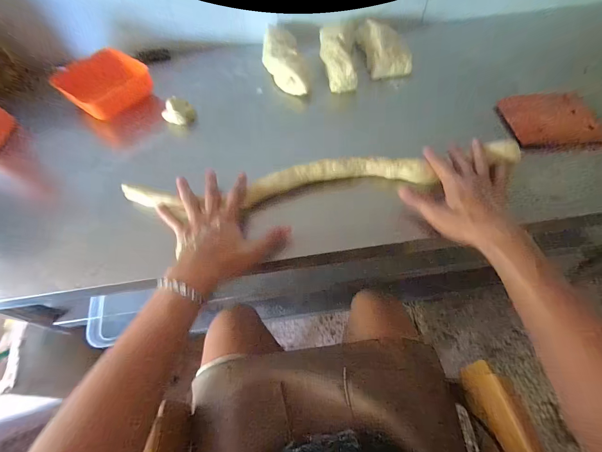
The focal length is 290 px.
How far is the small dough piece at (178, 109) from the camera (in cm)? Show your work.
Edges: (164, 107), (196, 118)
Real span: about 6.6 cm
Apparent span = sqrt((196 - 164)^2 + (118 - 107)^2) = 34 px
Distance from the camera = focal length * real span / apparent span = 290 * 6.6 / 34 = 56.3 cm
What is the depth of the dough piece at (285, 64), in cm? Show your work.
Edges: (269, 24), (295, 96)
Real span: about 16.7 cm
Apparent span = sqrt((295 - 269)^2 + (96 - 24)^2) = 77 px
Distance from the camera = focal length * real span / apparent span = 290 * 16.7 / 77 = 62.9 cm
